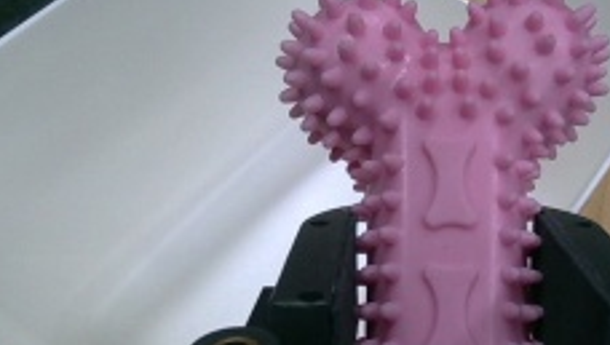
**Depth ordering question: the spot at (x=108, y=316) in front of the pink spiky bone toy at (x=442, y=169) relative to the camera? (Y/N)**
N.

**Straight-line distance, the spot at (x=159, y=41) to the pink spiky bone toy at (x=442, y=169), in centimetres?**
20.9

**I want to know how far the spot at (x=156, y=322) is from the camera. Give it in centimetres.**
30.4

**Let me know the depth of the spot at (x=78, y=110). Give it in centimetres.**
25.2

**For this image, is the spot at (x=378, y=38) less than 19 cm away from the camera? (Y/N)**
Y.

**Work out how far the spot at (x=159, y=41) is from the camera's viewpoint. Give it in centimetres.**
26.4

